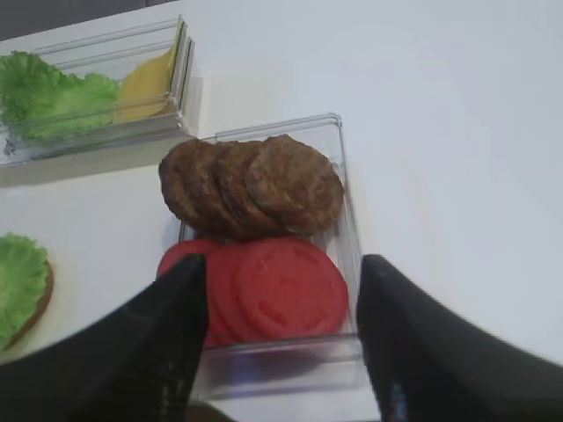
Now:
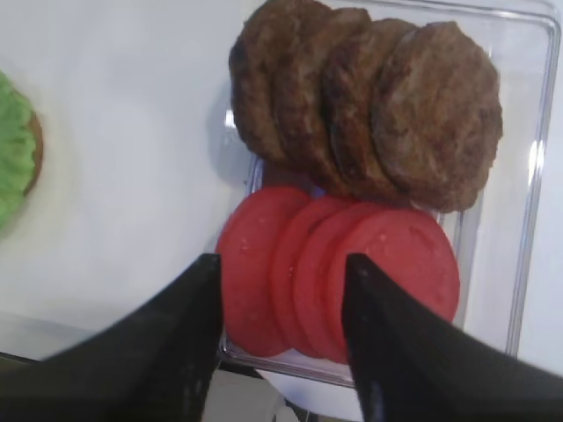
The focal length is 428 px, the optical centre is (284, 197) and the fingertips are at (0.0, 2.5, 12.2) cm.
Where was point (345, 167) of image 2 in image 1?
[235, 211]
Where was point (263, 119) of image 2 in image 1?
[180, 193]
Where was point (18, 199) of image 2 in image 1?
[31, 308]
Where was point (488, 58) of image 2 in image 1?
[318, 151]
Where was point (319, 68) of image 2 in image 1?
[210, 163]
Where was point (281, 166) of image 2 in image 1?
[198, 223]
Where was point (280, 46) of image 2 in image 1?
[187, 159]
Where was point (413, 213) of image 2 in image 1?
[295, 240]
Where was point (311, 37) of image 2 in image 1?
[203, 150]
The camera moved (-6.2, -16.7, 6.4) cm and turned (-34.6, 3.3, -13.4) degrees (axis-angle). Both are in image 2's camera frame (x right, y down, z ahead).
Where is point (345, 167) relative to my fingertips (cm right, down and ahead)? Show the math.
In image 1: (235, 211)
Lens distortion: small
With the camera's turn undone = (235, 211) rotated by (34.6, -3.3, 13.4) degrees = (230, -96)
Parallax in y = -96 - 167 = -263 px
Pixels from centre = -96 - 197 = -293 px
Depth = (focal length · move down - pixels from centre · move ahead) / parallax = (428 · (-16.7) - (-293) · 6.4) / (-263) = (-7147.6 - (-1875.2)) / (-263) = -5272.4 / (-263) = 20.0 cm
Right of the camera = (x - centre x) · depth / focal length = (345 - 284) · 20.0 / 428 = 2.9 cm
Down from the camera = (y - centre y) · depth / focal length = (167 - 197) · 20.0 / 428 = -1.4 cm
From the fingertips = (right, down, depth) - fingertips = (2.9, -1.4, 20.0) - (0.0, 2.5, 12.2) = (2.9, -3.9, 7.8) cm
Between the fingers? no
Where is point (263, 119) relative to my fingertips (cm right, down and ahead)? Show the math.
In image 1: (180, 193)
Lens distortion: small
With the camera's turn undone = (180, 193) rotated by (34.6, -3.3, 13.4) degrees = (165, -143)
Parallax in y = -143 - 119 = -262 px
Pixels from centre = -143 - 197 = -340 px
Depth = (focal length · move down - pixels from centre · move ahead) / parallax = (428 · (-16.7) - (-340) · 6.4) / (-262) = (-7147.6 - (-2176)) / (-262) = -4971.6 / (-262) = 19.0 cm
Right of the camera = (x - centre x) · depth / focal length = (263 - 284) · 19.0 / 428 = -0.9 cm
Down from the camera = (y - centre y) · depth / focal length = (119 - 197) · 19.0 / 428 = -3.5 cm
From the fingertips = (right, down, depth) - fingertips = (-0.9, -3.5, 19.0) - (0.0, 2.5, 12.2) = (-0.9, -6.0, 6.8) cm
Between the fingers? no
